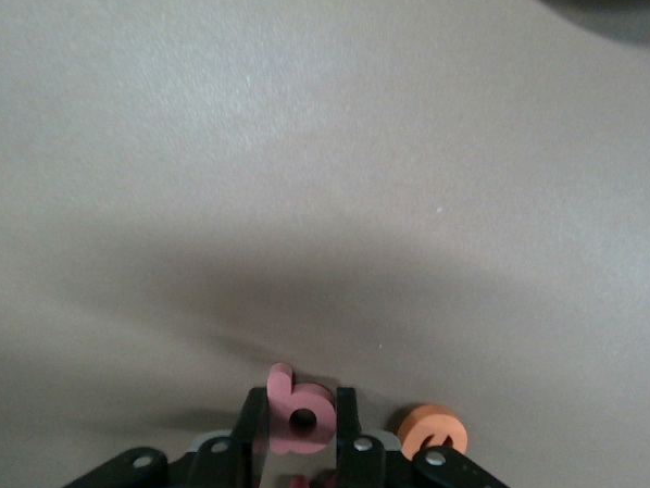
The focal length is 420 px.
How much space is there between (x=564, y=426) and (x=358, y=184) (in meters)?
0.134

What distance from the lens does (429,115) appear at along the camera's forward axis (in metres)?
0.148

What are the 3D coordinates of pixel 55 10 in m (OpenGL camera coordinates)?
(-0.083, 0.072, -0.131)

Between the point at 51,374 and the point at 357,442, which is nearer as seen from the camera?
the point at 357,442

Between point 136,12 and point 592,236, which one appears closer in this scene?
point 136,12

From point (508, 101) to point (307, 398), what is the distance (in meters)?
0.128

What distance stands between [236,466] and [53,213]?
101 millimetres

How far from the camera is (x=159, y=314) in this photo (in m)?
0.148

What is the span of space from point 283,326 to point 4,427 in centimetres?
10.5

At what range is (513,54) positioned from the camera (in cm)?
14.8

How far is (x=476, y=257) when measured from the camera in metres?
0.157

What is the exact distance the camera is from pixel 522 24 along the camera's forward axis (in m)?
0.146

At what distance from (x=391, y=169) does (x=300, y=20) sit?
0.189 ft

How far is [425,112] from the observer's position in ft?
0.484

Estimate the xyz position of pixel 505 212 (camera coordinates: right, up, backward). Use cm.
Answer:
(6.7, 1.2, -15.6)

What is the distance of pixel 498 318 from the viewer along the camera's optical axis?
0.531 feet

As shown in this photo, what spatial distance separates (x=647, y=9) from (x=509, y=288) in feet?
0.360

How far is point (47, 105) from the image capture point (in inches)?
5.31

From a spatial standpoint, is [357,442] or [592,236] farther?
[592,236]

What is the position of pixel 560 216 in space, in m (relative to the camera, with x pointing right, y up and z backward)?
(0.089, 0.010, -0.158)

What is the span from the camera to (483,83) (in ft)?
0.486
